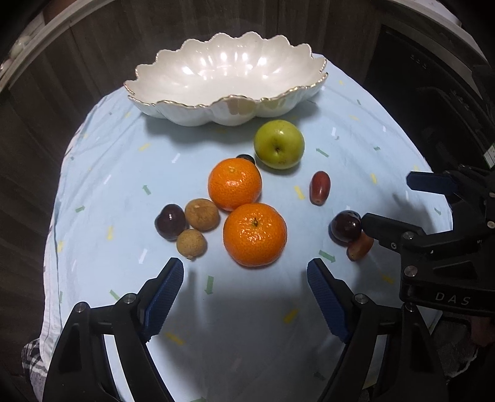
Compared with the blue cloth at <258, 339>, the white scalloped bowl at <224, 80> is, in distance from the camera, farther.
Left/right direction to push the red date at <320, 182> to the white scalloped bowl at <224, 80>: left.
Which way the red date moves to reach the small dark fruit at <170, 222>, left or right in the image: left.
